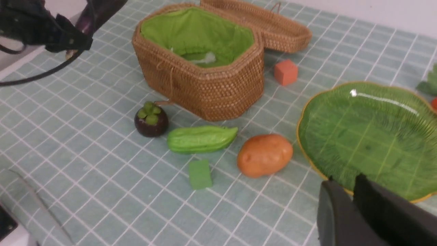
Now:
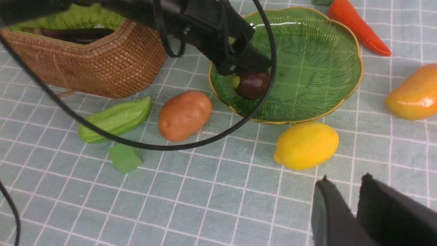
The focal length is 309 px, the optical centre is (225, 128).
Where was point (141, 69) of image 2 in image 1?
[237, 101]
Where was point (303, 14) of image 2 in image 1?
[406, 96]
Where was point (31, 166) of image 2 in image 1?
[116, 154]
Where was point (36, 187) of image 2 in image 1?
[114, 174]
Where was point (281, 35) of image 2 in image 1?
[377, 109]
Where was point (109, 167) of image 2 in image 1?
[181, 179]
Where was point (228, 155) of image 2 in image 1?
[294, 208]
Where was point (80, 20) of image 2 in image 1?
[197, 44]
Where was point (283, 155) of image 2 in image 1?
hidden
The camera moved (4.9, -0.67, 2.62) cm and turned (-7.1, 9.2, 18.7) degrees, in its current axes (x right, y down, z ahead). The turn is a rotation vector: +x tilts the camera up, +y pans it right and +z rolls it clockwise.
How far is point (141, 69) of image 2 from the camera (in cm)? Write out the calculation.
Match in image 1: (237, 101)
Lens distortion: small
Corrected for the turn = (237, 101) rotated by (7.1, -9.2, -18.7) degrees = (172, 68)
Disparity in x = 172 - 141 = 31 px
Pixels from centre = 172 - 225 = -53 px
Depth = (focal length * move right - pixels from centre * move ahead) / disparity = (309 * 4.9 - (-53) * 2.62) / 31 = (1514.1 - (-138.86)) / 31 = 1652.96 / 31 = 53.3 cm
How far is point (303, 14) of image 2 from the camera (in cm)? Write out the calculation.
Match in image 1: (406, 96)
Lens distortion: small
Corrected for the turn = (406, 96) rotated by (7.1, -9.2, -18.7) degrees = (325, 14)
Disparity in x = 325 - 303 = 22 px
Pixels from centre = 325 - 225 = 100 px
Depth = (focal length * move right - pixels from centre * move ahead) / disparity = (309 * 4.9 - 100 * 2.62) / 22 = (1514.1 - 262) / 22 = 1252.1 / 22 = 56.9 cm
